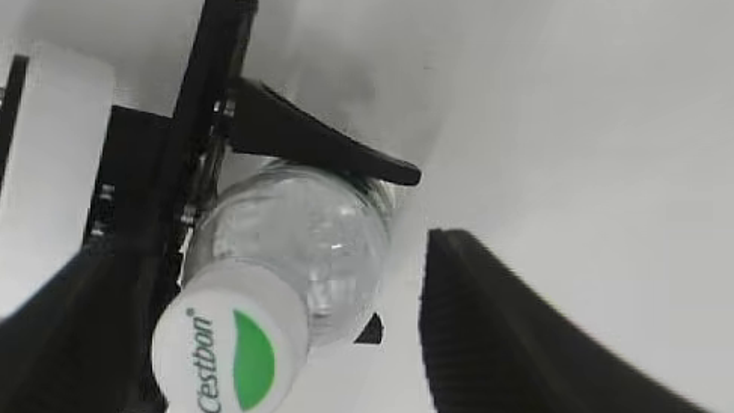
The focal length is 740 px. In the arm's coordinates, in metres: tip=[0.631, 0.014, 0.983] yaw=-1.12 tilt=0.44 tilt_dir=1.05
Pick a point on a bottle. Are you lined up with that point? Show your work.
Bottle: at (306, 235)
Where the gripper would land: (367, 184)
Gap right in the picture ≈ -0.013 m
Gap up in the picture ≈ -0.010 m
Picture right, in the arm's axes = (cos(yaw), sin(yaw)) = (cos(-1.12), sin(-1.12)) = (0.436, -0.900)
Picture up, in the arm's axes = (-sin(yaw), cos(yaw)) = (0.900, 0.436)
Move = gap right × picture right + gap up × picture up = -0.013 × (0.436, -0.900) + (-0.010) × (0.900, 0.436) = (-0.015, 0.007) m
Target = tip + move = (0.631, 0.014) + (-0.015, 0.007) = (0.616, 0.021) m
Distance to move = √((-0.015)² + 0.007²) = 0.017 m
Lined up (within 0.02 m)? 0.017 < 0.02, so yes
